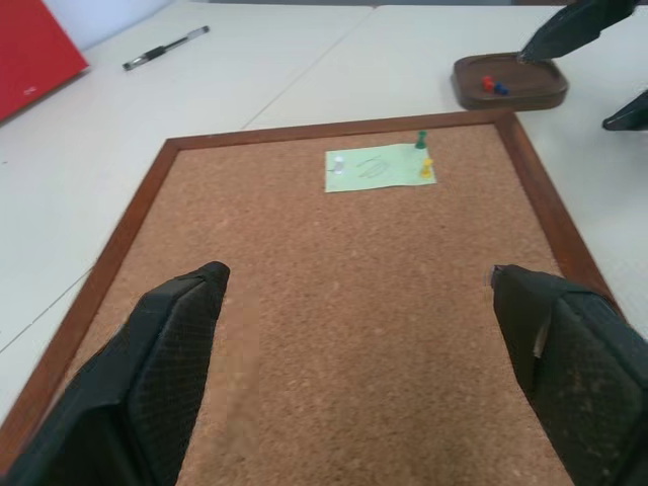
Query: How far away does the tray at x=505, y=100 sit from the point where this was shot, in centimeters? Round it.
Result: About 33 cm from the camera.
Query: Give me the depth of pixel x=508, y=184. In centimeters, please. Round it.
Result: Maybe 25 cm.
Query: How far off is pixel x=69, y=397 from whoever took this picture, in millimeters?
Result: Around 56 mm.
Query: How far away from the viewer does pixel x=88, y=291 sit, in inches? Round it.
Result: Looks like 9 in.
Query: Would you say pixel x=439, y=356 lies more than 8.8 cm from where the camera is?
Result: Yes.
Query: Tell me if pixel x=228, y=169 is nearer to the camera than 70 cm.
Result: Yes.
